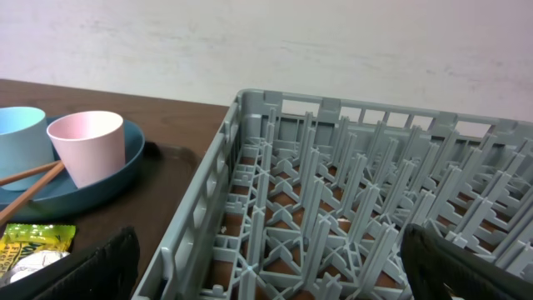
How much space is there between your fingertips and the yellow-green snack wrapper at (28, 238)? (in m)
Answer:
~0.283m
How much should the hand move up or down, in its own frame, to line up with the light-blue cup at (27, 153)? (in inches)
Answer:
down: 2.3in
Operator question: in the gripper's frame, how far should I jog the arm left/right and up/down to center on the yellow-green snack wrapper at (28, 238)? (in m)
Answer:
left: 0.227m, down: 0.114m
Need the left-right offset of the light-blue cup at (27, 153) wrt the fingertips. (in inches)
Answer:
left: 10.5in
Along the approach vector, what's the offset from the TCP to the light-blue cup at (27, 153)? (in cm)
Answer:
~19.5cm
